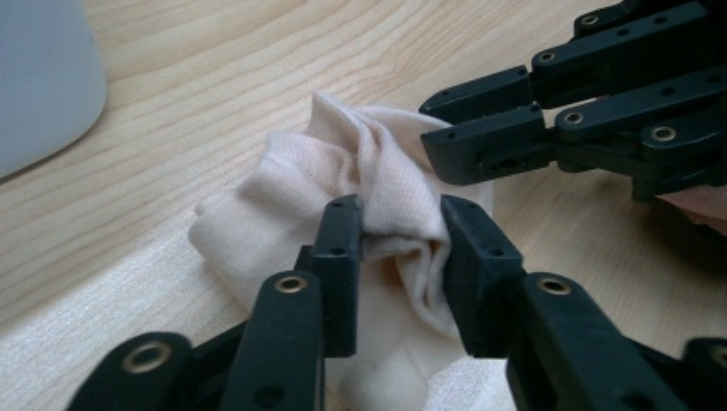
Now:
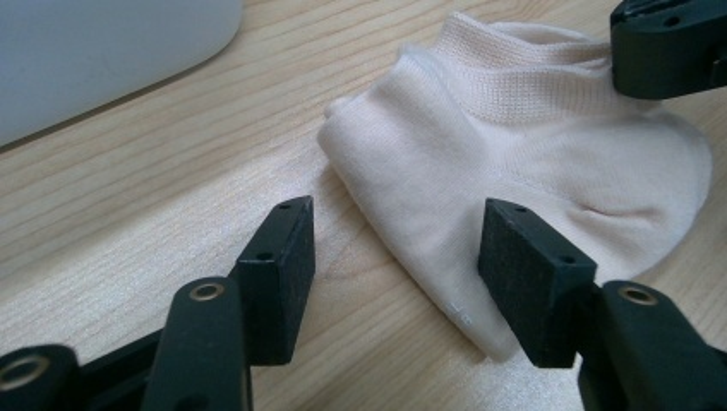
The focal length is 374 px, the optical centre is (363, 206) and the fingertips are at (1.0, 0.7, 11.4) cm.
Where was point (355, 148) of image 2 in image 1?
[228, 244]
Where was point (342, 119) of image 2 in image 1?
[212, 217]
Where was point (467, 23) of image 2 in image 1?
[336, 107]
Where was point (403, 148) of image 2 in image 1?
[275, 240]
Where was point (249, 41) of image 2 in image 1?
[118, 120]
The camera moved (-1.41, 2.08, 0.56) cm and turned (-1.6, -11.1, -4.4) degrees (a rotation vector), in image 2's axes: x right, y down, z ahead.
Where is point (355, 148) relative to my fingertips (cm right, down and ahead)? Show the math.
Match in image 1: (228, 244)
Lens distortion: small
Without the rotation = (228, 244) rotated by (1.6, 11.1, 4.4) degrees = (304, 225)
Parallax in y = 225 - 148 = 77 px
Pixels from centre = 225 - 206 = 19 px
Depth = (focal length * move down - pixels from centre * move ahead) / parallax = (374 * 2.08 - 19 * 0.56) / 77 = (777.92 - 10.64) / 77 = 767.28 / 77 = 10.0 cm
Right of the camera = (x - centre x) * depth / focal length = (355 - 363) * 10.0 / 374 = -0.2 cm
Down from the camera = (y - centre y) * depth / focal length = (148 - 206) * 10.0 / 374 = -1.6 cm
Offset = (right, down, depth) - fingertips = (-0.2, -1.6, 10.0) - (1.0, 0.7, 11.4) = (-1.2, -2.3, -1.4) cm
Would closing now pinch that exact spot? no
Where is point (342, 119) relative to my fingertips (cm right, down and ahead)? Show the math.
Match in image 1: (212, 217)
Lens distortion: small
Without the rotation = (212, 217) rotated by (1.6, 11.1, 4.4) degrees = (291, 198)
Parallax in y = 198 - 119 = 79 px
Pixels from centre = 198 - 206 = -8 px
Depth = (focal length * move down - pixels from centre * move ahead) / parallax = (374 * 2.08 - (-8) * 0.56) / 79 = (777.92 - (-4.48)) / 79 = 782.4 / 79 = 9.9 cm
Right of the camera = (x - centre x) * depth / focal length = (342 - 363) * 9.9 / 374 = -0.6 cm
Down from the camera = (y - centre y) * depth / focal length = (119 - 206) * 9.9 / 374 = -2.3 cm
Offset = (right, down, depth) - fingertips = (-0.6, -2.3, 9.9) - (1.0, 0.7, 11.4) = (-1.6, -3.0, -1.5) cm
Would closing now pinch that exact spot? no
